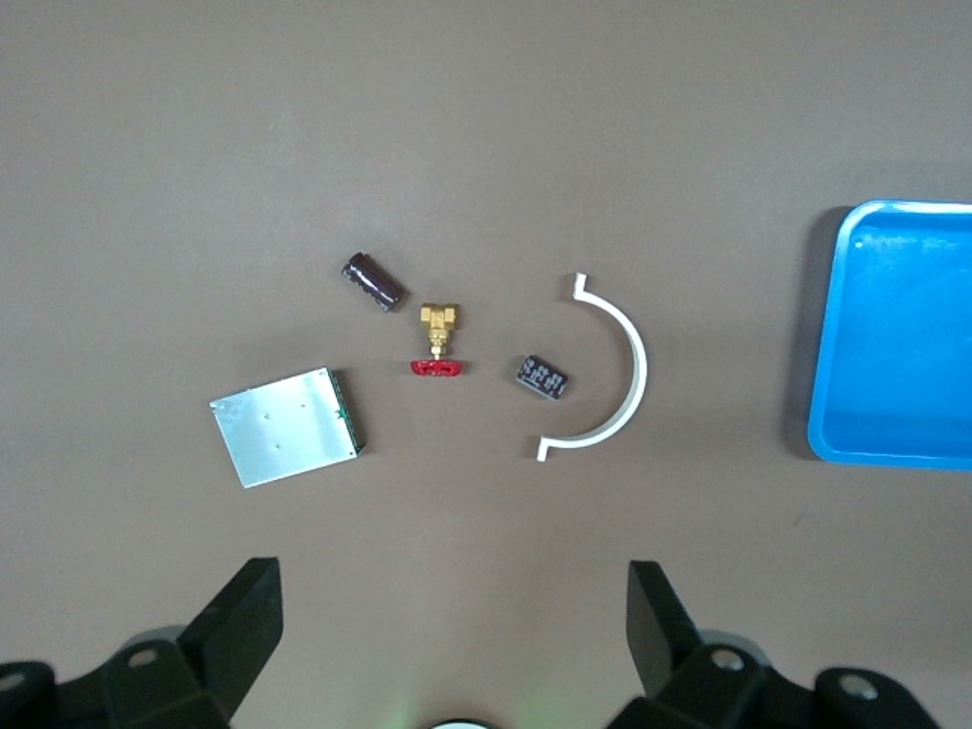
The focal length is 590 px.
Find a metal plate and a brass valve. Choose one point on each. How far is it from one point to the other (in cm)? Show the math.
Metal plate: pixel (289, 426), depth: about 60.6 cm
Brass valve: pixel (441, 318), depth: about 59.5 cm
Gap across the image: about 19.2 cm
Depth gap = 60.6 - 59.5 = 1.1 cm
Total distance = sqrt(gap across the image^2 + depth gap^2) = sqrt(19.2^2 + 1.1^2) = 19.2 cm
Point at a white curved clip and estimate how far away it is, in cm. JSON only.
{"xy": [640, 372], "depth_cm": 60.1}
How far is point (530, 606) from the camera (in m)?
0.676
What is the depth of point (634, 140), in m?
0.582
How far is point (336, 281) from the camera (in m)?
0.615
